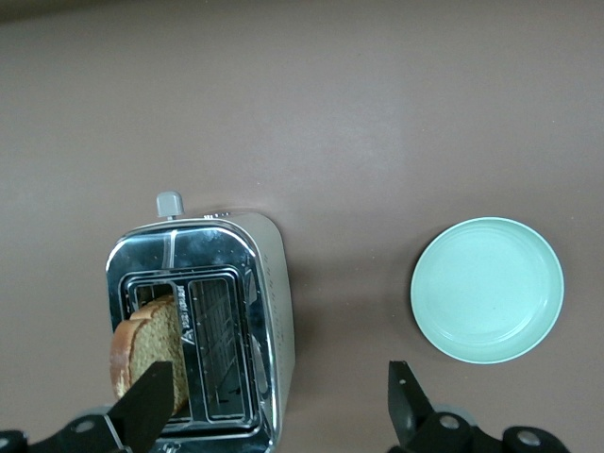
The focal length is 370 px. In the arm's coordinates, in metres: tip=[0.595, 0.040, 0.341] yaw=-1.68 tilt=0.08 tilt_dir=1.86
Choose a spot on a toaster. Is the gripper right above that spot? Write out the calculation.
Toaster: at (221, 266)
Where the gripper would land: (315, 245)
Error right in the image ≈ -0.077 m
Error up in the image ≈ 0.012 m (measured in the arm's xy plane; from this camera angle, the point appears below the landing spot)
Image right, in the arm's axes = (cos(yaw), sin(yaw)) = (cos(-1.68), sin(-1.68)) = (-0.109, -0.994)
Image up, in the arm's axes = (-sin(yaw), cos(yaw)) = (0.994, -0.109)
Move = error right × image right + error up × image up = -0.077 × (-0.109, -0.994) + 0.012 × (0.994, -0.109) = (0.020, 0.075) m
Goal = tip + move = (0.595, 0.040) + (0.020, 0.075) = (0.615, 0.115) m
Length of the move = √(0.020² + 0.075²) = 0.078 m
Lined up (within 0.02 m)? 0.078 ≥ 0.02, so no
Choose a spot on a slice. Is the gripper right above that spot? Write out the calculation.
Slice: at (145, 339)
Where the gripper would land: (315, 245)
Error right in the image ≈ -0.141 m
Error up in the image ≈ -0.048 m
Image right, in the arm's axes = (cos(yaw), sin(yaw)) = (cos(-1.68), sin(-1.68)) = (-0.109, -0.994)
Image up, in the arm's axes = (-sin(yaw), cos(yaw)) = (0.994, -0.109)
Move = error right × image right + error up × image up = -0.141 × (-0.109, -0.994) + (-0.048) × (0.994, -0.109) = (-0.032, 0.145) m
Goal = tip + move = (0.595, 0.040) + (-0.032, 0.145) = (0.563, 0.185) m
Length of the move = √((-0.032)² + 0.145²) = 0.148 m
Lined up (within 0.02 m)? 0.148 ≥ 0.02, so no
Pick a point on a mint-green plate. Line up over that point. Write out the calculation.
Mint-green plate: at (487, 283)
Where the gripper would land: (315, 245)
Error right in the image ≈ 0.234 m
Error up in the image ≈ -0.055 m
Image right, in the arm's axes = (cos(yaw), sin(yaw)) = (cos(-1.68), sin(-1.68)) = (-0.109, -0.994)
Image up, in the arm's axes = (-sin(yaw), cos(yaw)) = (0.994, -0.109)
Move = error right × image right + error up × image up = 0.234 × (-0.109, -0.994) + (-0.055) × (0.994, -0.109) = (-0.080, -0.227) m
Goal = tip + move = (0.595, 0.040) + (-0.080, -0.227) = (0.515, -0.187) m
Length of the move = √((-0.080)² + (-0.227)²) = 0.241 m
Lined up already (within 0.02 m)? 0.241 ≥ 0.02, so no
